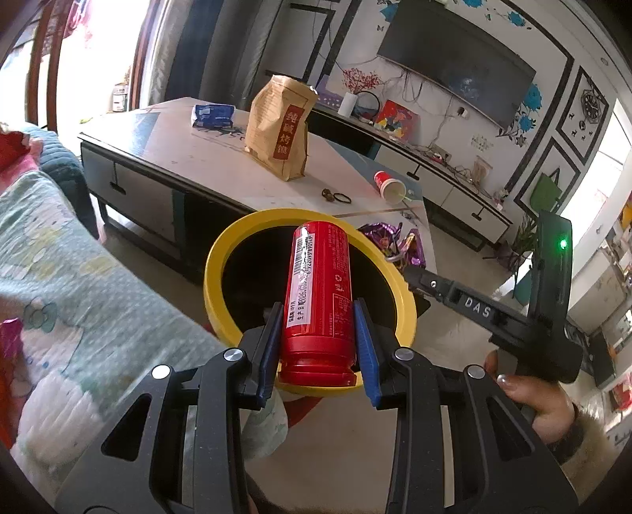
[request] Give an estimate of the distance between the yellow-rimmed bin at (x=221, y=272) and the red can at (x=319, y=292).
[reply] Roughly 17.9 cm.
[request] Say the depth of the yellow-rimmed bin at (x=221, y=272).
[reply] 25.9 cm.
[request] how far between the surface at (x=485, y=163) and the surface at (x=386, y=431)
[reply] Around 214.1 cm, point to point.
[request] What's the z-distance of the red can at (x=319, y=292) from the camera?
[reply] Roughly 11.6 cm from the viewpoint.
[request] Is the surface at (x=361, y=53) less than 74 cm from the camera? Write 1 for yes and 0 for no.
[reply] 0
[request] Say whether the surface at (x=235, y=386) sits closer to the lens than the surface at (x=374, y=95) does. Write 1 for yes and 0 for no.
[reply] 1
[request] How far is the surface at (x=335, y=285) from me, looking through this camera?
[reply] About 12.0 cm from the camera.
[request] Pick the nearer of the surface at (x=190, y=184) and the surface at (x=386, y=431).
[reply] The surface at (x=190, y=184), it seems.
